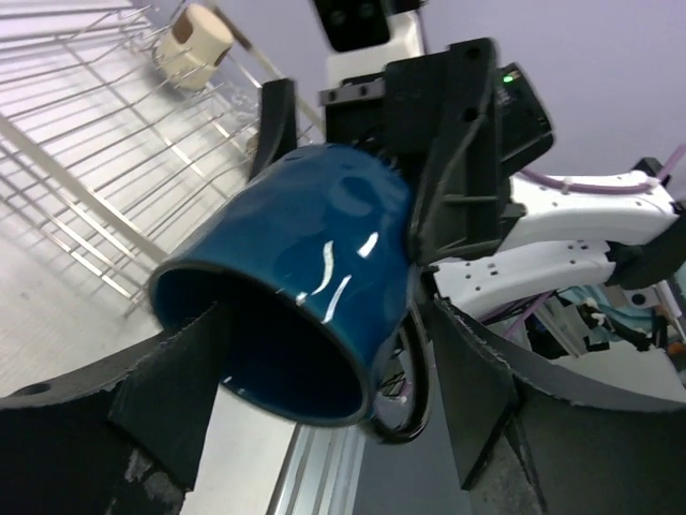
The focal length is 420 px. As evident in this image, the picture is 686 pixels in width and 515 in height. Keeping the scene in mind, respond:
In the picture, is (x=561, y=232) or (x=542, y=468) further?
(x=561, y=232)

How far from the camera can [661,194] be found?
15.90 inches

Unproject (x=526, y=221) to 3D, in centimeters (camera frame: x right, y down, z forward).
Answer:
(15.2, -3.4, 35.7)

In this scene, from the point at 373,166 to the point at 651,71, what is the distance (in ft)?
2.14

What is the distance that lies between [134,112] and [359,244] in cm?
48.0

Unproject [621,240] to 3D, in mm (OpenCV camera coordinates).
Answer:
(271, -20, 414)

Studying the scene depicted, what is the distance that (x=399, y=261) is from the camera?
15.1 centimetres

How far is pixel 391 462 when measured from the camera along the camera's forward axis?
1.705ft

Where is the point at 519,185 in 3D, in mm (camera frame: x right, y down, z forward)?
(153, -68, 374)

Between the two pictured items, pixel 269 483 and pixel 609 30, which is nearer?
pixel 269 483

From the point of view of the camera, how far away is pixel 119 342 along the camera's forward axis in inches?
14.00

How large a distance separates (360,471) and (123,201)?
15.50 inches

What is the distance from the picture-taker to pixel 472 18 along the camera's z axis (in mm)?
598

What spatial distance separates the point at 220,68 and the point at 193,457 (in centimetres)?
71.3

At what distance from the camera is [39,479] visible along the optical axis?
2.51 inches

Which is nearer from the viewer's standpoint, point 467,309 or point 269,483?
point 269,483

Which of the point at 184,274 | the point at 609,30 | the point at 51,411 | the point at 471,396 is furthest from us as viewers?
the point at 609,30

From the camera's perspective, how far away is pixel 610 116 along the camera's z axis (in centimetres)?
64.1

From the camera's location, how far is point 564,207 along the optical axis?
368 millimetres

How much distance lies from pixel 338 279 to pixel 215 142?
53.1cm

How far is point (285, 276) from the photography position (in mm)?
119

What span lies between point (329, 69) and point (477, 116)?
10.7 centimetres

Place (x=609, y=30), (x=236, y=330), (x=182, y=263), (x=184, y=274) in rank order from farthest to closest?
(x=609, y=30), (x=236, y=330), (x=184, y=274), (x=182, y=263)
